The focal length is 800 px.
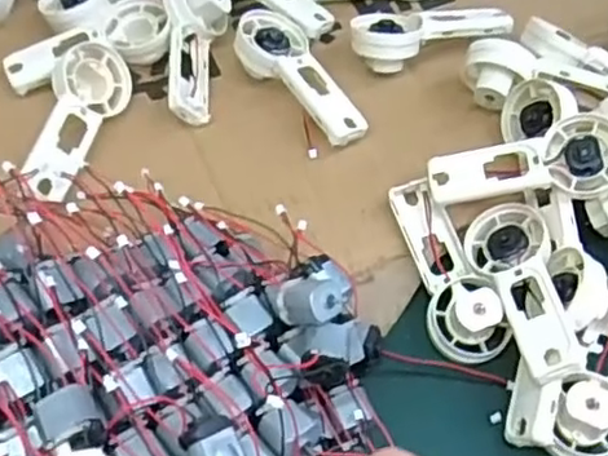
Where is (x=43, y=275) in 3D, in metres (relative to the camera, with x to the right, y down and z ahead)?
(-0.101, 0.019, 0.318)

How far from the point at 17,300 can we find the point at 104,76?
6.66 inches

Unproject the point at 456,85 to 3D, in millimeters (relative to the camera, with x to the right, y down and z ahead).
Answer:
(86, -80, 447)

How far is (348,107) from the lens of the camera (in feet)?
1.385

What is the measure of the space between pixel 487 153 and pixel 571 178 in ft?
0.136

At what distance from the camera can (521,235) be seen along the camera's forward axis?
0.376 m

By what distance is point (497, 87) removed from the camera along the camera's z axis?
417 millimetres

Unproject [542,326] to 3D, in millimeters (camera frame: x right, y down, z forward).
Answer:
(103, 43, 343)

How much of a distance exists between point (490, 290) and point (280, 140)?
0.143 metres

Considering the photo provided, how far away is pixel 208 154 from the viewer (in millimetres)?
430

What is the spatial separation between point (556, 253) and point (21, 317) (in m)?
0.238

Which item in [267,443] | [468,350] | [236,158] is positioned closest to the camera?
[267,443]

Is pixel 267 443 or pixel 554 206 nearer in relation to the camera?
pixel 267 443

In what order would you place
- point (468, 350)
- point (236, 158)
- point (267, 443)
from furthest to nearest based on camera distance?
point (236, 158) → point (468, 350) → point (267, 443)

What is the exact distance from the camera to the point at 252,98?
17.83 inches

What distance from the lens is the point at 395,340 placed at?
38.1cm

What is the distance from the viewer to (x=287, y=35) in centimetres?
44.8

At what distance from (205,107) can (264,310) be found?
0.144m

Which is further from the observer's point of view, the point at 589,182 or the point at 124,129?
the point at 124,129

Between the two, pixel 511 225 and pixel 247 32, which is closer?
pixel 511 225

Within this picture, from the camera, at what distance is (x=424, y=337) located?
0.380 m

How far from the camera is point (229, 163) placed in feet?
1.400

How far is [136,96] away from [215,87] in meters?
0.044
